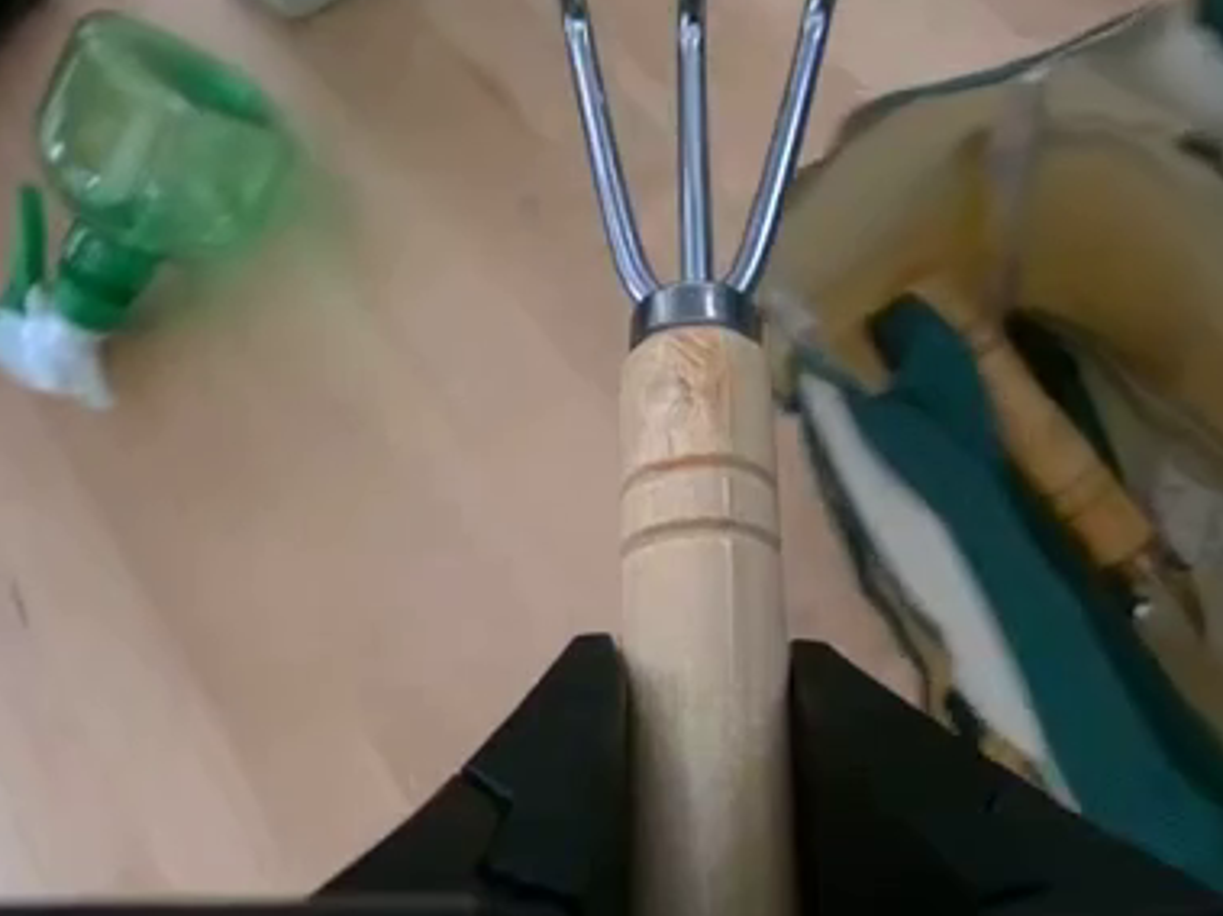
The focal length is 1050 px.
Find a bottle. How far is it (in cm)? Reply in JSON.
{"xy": [169, 149], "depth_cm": 38.8}
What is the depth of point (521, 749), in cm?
7.9
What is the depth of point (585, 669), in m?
0.10
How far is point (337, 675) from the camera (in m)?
0.38
